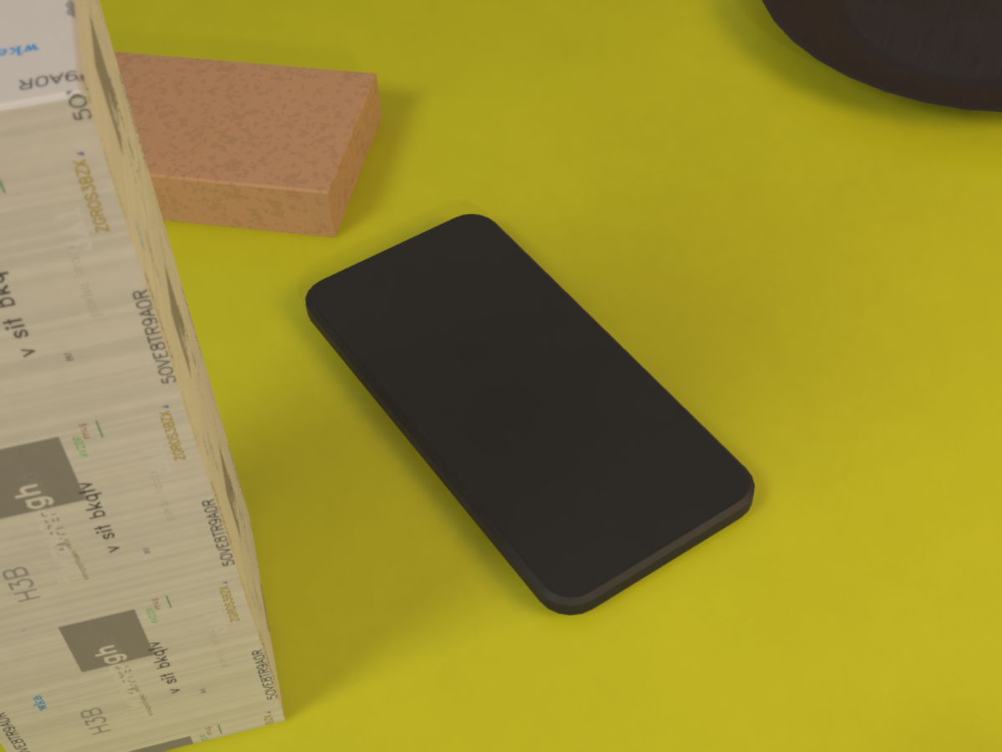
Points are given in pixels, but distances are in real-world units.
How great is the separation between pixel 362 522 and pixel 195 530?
11.3 centimetres

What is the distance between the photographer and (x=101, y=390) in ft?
0.81

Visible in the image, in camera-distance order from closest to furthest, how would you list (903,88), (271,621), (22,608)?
(22,608)
(271,621)
(903,88)

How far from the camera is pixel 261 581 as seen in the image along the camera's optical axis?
381mm

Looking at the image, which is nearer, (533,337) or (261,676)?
(261,676)

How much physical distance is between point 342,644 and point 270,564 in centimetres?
3.5

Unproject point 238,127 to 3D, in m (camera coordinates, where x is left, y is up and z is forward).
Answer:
(0.095, 0.090, 0.485)

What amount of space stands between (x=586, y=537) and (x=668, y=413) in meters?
0.05

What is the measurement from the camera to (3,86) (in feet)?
0.67

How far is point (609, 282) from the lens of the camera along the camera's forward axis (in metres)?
0.46

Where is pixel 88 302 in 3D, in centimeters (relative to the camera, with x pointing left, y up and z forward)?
(7.1, 1.3, 23.1)

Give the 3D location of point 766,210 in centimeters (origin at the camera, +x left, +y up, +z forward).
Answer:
(-9.5, 5.9, 47.9)

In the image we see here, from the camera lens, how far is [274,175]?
1.529ft

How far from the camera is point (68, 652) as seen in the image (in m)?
0.30

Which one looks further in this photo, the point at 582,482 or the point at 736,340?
the point at 736,340

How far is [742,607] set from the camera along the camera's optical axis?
37.0 cm

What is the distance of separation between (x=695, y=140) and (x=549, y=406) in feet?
0.49

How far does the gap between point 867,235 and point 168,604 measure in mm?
282

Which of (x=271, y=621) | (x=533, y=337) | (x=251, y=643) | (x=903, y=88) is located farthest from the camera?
(x=903, y=88)

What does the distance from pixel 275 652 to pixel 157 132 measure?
211mm

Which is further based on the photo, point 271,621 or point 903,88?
point 903,88

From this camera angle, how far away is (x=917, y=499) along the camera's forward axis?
39.3cm

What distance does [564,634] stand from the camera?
0.37 metres
